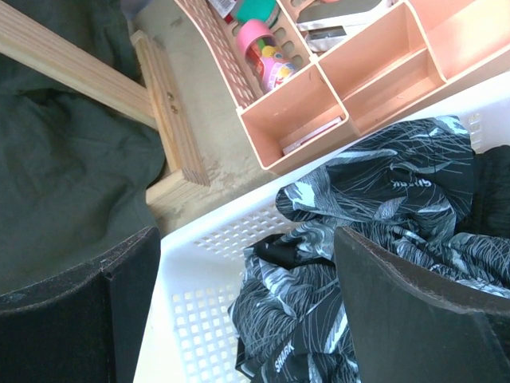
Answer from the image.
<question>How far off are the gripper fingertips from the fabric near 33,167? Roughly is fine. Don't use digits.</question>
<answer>three hundred fourteen millimetres</answer>
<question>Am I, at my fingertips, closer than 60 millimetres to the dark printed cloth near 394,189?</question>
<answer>no</answer>
